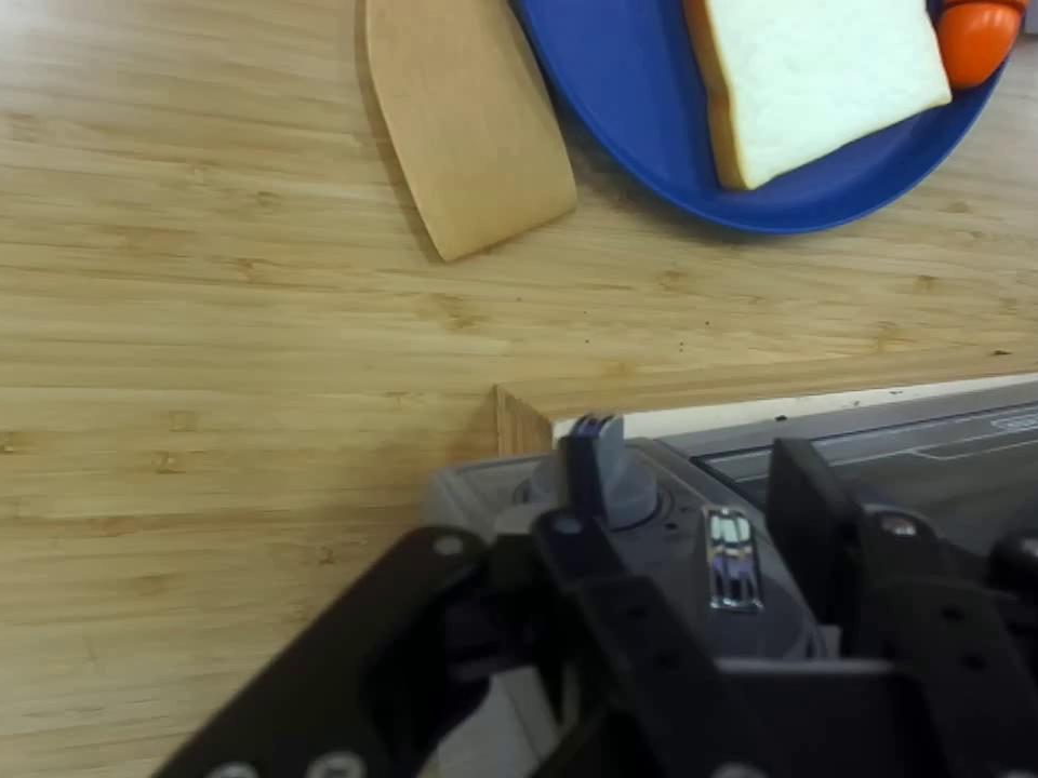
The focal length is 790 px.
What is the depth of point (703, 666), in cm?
8.7
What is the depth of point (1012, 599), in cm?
11.5
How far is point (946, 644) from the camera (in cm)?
9.1
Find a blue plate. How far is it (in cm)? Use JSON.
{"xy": [614, 50], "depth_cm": 30.8}
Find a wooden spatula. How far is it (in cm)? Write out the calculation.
Position in the image: (455, 74)
Opposite edges: (391, 136), (543, 83)
Apparent size = √((543 − 391)² + (136 − 83)²) = 161 px
Actual size ≈ 6.1 cm
Distance = focal length × actual size / apparent size = 790 × 6.1 / 161 = 29.9 cm
